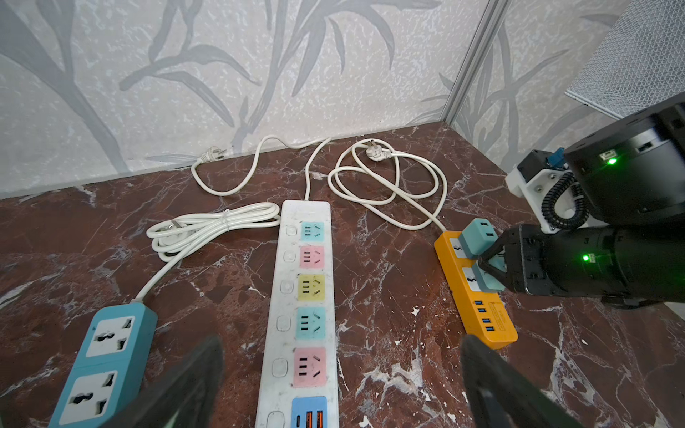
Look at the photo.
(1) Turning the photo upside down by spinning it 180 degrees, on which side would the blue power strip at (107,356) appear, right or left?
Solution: Right
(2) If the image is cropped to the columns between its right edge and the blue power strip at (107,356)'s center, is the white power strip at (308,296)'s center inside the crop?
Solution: Yes
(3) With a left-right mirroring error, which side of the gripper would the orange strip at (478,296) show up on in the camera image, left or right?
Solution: Left
